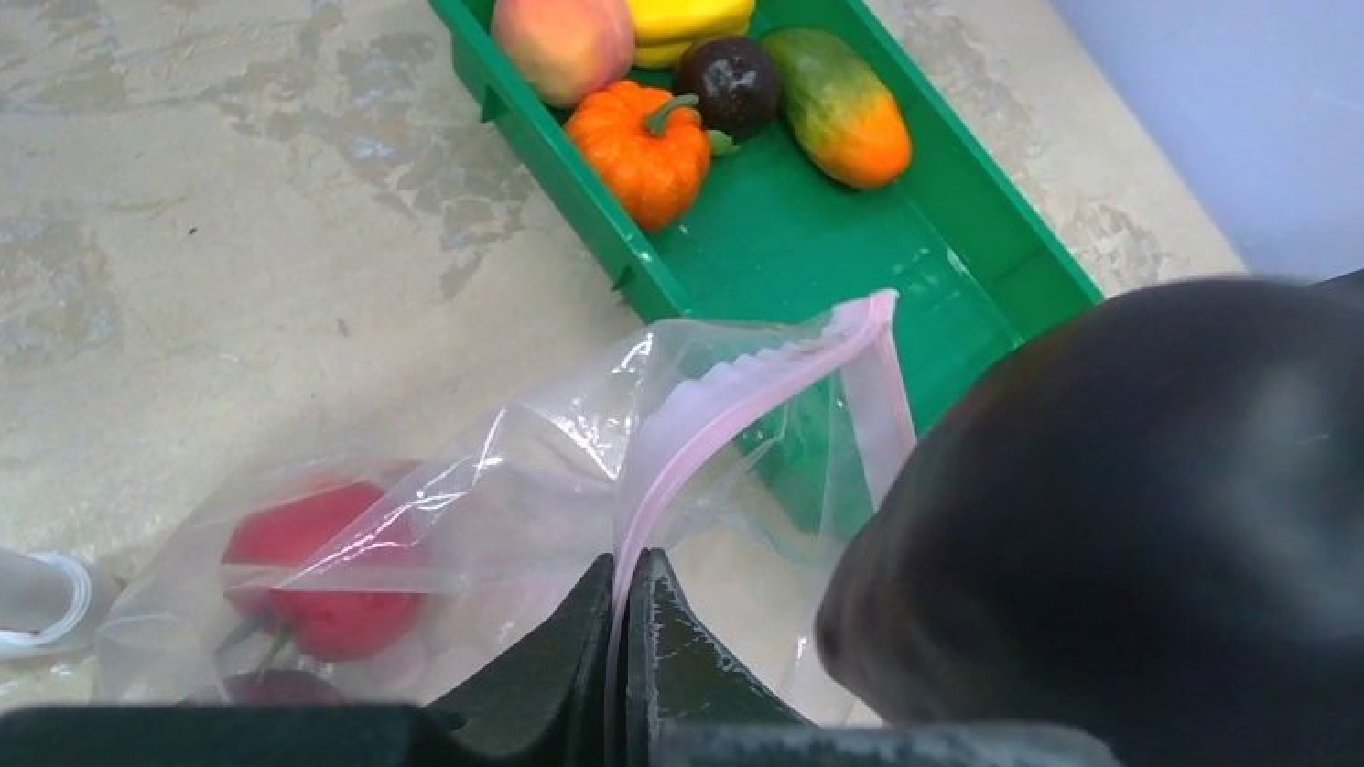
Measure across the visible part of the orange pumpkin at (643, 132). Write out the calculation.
Physical span ≈ 7.6 cm
Edge pixels: (609, 86), (695, 201)
Apparent span = √((695 − 609)² + (201 − 86)²) = 144 px
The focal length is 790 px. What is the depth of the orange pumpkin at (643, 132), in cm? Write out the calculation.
Distance from the camera = focal length × physical span ÷ apparent span = 790 × 7.6 ÷ 144 = 41.7 cm
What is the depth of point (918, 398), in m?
0.479
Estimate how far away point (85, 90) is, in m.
0.391
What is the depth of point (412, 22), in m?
0.461
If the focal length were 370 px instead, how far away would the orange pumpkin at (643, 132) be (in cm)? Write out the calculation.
Distance from the camera = focal length × physical span ÷ apparent span = 370 × 7.6 ÷ 144 = 19.5 cm
